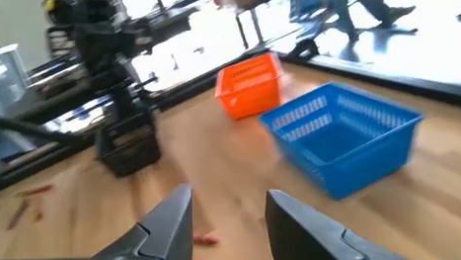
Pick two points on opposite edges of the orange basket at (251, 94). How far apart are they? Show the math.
Physical size: about 10.4 cm
Opposite edges: (219, 98), (280, 76)
Size in the image = sqrt((280 - 219)^2 + (98 - 76)^2) = 65 px
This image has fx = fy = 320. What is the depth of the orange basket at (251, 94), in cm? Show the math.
Depth = focal length * physical size / size in the image = 320 * 10.4 / 65 = 51.2 cm
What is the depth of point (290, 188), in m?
0.365
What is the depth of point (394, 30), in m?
2.951
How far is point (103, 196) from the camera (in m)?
0.511
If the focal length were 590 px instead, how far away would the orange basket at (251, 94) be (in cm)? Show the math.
Depth = focal length * physical size / size in the image = 590 * 10.4 / 65 = 94.4 cm
